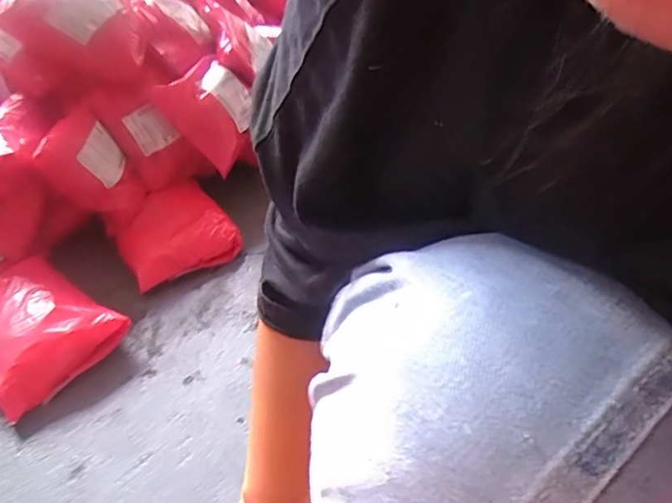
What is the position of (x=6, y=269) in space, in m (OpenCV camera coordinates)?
(-0.481, 0.027, 0.767)

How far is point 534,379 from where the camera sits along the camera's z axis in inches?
5.98

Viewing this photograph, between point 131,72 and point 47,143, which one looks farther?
point 131,72

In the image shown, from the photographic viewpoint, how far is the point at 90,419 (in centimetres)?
64.1

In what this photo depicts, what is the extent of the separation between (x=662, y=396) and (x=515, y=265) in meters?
0.054

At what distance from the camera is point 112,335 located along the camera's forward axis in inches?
27.74

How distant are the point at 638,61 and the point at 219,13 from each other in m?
0.990

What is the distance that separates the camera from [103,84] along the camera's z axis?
0.888 metres

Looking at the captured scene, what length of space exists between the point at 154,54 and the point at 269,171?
0.784 m

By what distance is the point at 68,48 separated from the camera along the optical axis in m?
0.868

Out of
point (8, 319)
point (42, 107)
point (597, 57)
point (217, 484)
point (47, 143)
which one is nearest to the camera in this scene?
point (597, 57)

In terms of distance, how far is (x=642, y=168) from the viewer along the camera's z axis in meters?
0.152

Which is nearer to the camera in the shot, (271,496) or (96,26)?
(271,496)

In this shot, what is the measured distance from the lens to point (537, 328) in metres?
0.161

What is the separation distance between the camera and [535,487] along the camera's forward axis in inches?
5.64

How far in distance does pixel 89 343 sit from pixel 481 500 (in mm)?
644

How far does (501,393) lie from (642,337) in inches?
1.88

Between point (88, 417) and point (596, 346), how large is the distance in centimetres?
63.4

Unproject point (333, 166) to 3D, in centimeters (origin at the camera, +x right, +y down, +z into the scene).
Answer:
(-0.1, -3.6, 23.1)

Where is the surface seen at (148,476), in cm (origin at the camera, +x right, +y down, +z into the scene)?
(-20.5, 24.6, 58.6)

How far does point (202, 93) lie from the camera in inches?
37.07

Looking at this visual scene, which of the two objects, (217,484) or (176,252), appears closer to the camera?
(217,484)

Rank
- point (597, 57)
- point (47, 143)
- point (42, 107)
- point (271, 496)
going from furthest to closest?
point (42, 107), point (47, 143), point (271, 496), point (597, 57)
